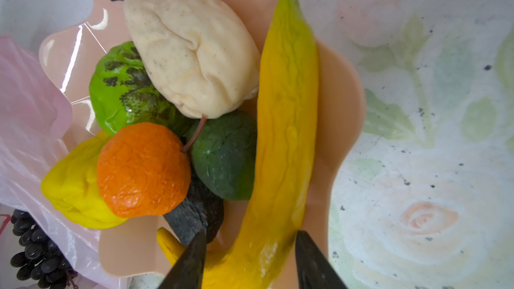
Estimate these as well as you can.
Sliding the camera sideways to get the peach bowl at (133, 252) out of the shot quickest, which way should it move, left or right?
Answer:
right
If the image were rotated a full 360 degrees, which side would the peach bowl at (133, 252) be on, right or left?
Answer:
left
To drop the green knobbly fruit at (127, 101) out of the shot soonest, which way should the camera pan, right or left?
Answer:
right
